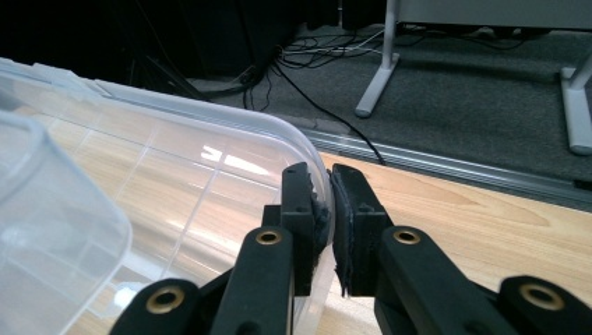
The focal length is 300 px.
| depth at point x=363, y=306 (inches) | 8.4 |
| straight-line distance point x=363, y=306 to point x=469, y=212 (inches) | 4.7 |
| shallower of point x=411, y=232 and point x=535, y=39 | point x=411, y=232 |
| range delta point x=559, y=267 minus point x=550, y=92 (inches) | -41.2 |
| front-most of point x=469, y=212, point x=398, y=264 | point x=398, y=264 |
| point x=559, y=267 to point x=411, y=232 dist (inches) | 8.6 |
